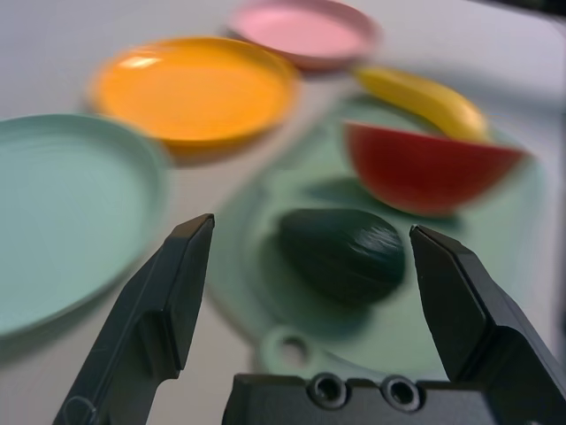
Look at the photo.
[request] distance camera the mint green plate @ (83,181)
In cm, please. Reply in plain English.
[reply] Seen from the camera, the mint green plate @ (83,181) lies at a depth of 29.0 cm.
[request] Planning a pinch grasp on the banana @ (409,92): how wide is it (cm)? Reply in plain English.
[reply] From the image, the width of the banana @ (409,92) is estimated at 3.7 cm.
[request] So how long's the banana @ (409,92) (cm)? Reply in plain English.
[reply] The estimate for the length of the banana @ (409,92) is 14.5 cm.
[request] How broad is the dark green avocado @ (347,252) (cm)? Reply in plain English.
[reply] The real width of the dark green avocado @ (347,252) is roughly 7.0 cm.
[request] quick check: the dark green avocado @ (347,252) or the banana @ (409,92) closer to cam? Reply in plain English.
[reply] Of the dark green avocado @ (347,252) and the banana @ (409,92), the camera is closer to the dark green avocado.
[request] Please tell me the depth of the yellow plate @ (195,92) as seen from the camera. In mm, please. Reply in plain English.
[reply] From the lens, the yellow plate @ (195,92) is about 380 mm away.
